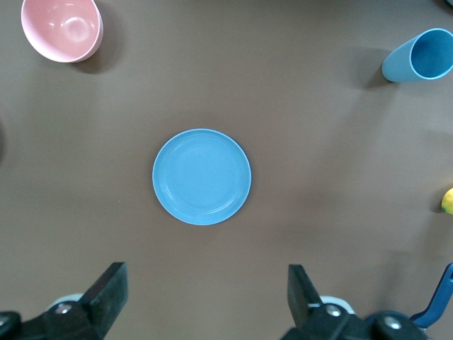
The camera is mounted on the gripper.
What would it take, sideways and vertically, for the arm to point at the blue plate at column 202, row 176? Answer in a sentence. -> Move 4.0 centimeters left and 0.0 centimeters up to align with the blue plate at column 202, row 176.
